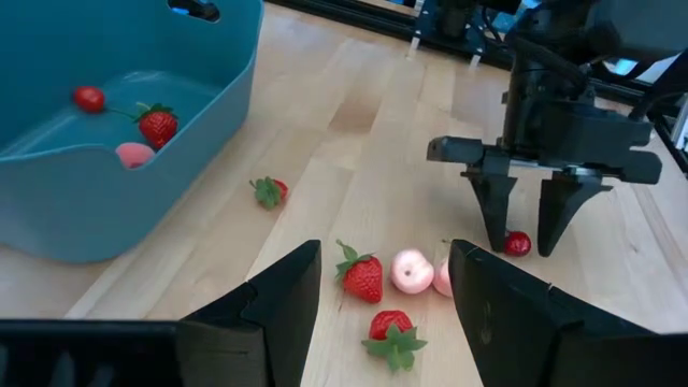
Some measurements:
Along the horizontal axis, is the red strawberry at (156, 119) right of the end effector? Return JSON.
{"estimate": false}
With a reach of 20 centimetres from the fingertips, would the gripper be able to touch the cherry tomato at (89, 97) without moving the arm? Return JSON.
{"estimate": false}
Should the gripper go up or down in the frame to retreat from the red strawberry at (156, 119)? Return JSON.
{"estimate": "down"}
